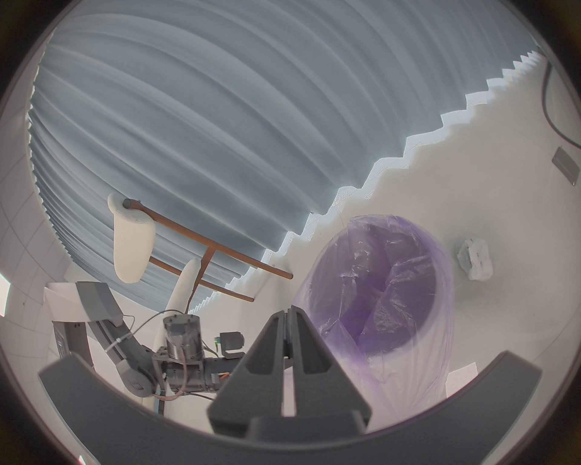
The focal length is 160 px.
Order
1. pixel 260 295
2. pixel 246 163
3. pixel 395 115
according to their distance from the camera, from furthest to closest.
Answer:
pixel 260 295, pixel 246 163, pixel 395 115

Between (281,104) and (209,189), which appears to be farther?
(209,189)

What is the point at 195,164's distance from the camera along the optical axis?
542mm

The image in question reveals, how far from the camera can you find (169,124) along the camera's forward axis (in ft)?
1.523

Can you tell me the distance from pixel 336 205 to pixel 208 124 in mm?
594

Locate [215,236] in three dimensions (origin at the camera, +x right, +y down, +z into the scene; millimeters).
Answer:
(-398, 22, 796)

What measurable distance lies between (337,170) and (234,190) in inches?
17.21

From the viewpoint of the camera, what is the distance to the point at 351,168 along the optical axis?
58.8 centimetres

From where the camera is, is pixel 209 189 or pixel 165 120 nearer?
pixel 165 120

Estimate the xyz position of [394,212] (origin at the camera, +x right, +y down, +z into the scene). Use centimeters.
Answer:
(33.5, -6.5, 44.5)

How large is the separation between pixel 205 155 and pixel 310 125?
420 mm

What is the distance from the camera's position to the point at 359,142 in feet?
1.755

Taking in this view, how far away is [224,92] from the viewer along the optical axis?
1.332 feet

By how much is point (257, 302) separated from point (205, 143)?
0.812 metres

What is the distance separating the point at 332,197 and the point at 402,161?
334mm

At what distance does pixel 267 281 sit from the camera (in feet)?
2.765

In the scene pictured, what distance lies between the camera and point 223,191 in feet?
2.315

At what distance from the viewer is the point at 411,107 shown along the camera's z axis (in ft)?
1.234

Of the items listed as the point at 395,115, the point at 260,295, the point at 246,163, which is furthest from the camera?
the point at 260,295

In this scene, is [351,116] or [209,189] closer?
[351,116]

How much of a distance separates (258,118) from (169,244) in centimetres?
94.1

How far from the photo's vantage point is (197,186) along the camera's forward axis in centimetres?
67.7

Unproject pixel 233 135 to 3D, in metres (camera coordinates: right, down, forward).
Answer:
(-0.197, -0.336, 0.479)
